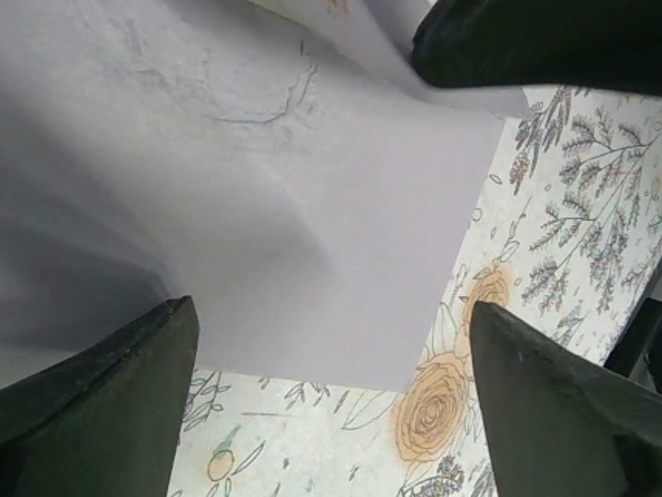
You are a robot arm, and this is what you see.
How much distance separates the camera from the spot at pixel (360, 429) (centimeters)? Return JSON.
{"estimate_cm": 20.9}
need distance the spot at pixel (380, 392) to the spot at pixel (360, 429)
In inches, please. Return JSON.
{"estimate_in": 0.5}
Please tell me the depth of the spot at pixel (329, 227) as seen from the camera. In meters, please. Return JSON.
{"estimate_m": 0.179}
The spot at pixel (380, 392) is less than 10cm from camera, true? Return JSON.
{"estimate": false}
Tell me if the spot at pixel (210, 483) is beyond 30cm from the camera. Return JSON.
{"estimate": false}
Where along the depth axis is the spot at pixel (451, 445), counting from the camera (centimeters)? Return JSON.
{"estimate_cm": 24.8}
